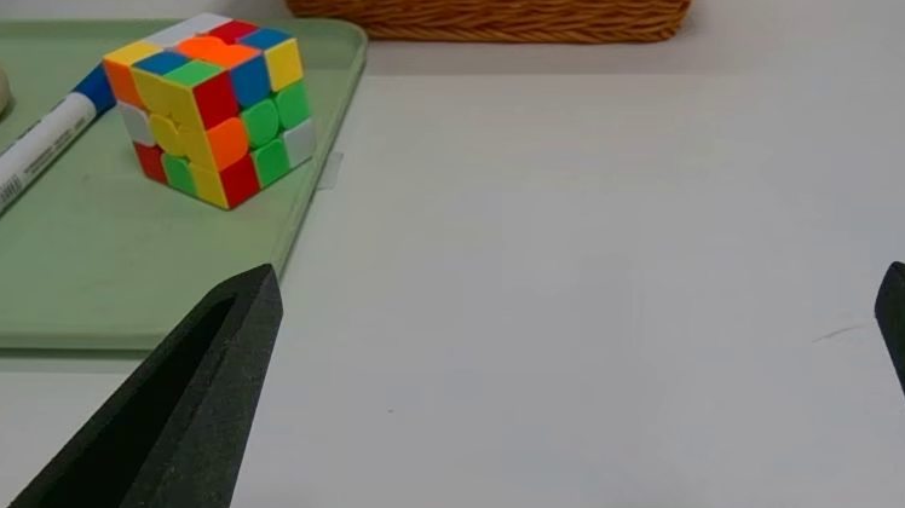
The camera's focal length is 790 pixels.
(1) Estimate the multicoloured cube's real width, not how big it looks in the image.
Solution: approximately 3.0 inches
(2) please estimate depth for the multicoloured cube
Solution: approximately 11.5 inches
